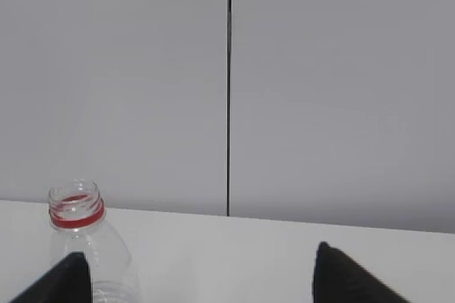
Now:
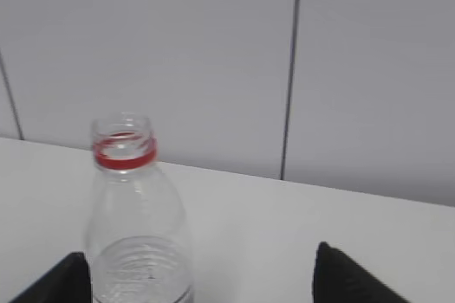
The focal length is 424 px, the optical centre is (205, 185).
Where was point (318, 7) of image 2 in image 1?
[243, 68]
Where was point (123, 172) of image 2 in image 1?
[76, 230]
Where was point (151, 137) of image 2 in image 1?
[99, 197]
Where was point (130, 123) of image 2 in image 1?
[80, 187]
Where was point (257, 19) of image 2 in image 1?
[193, 79]
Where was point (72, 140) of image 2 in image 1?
[26, 192]
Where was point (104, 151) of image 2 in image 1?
[59, 213]
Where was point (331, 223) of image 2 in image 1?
[271, 254]
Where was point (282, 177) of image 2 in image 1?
[227, 215]
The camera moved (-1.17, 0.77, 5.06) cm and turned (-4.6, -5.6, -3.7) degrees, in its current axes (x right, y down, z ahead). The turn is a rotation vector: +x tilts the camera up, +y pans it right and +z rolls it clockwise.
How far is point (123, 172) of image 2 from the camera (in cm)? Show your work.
In image 1: (76, 230)
Lens distortion: small
Without the rotation = (76, 230) rotated by (4.6, 5.6, 3.7) degrees = (119, 188)
Disparity in y = 188 − 172 = 16 px
Pixels from centre = 188 − 185 = 3 px
Depth = (focal length × move down − pixels from centre × move ahead) / disparity = (424 × 0.77 − 3 × 5.06) / 16 = (326.48 − 15.18) / 16 = 311.3 / 16 = 19.5 cm
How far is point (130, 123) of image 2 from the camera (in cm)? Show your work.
In image 1: (80, 187)
Lens distortion: small
Without the rotation = (80, 187) rotated by (4.6, 5.6, 3.7) degrees = (125, 147)
Disparity in y = 147 − 123 = 24 px
Pixels from centre = 147 − 185 = -38 px
Depth = (focal length × move down − pixels from centre × move ahead) / disparity = (424 × 0.77 − (-38) × 5.06) / 24 = (326.48 − (-192.28)) / 24 = 518.76 / 24 = 21.6 cm
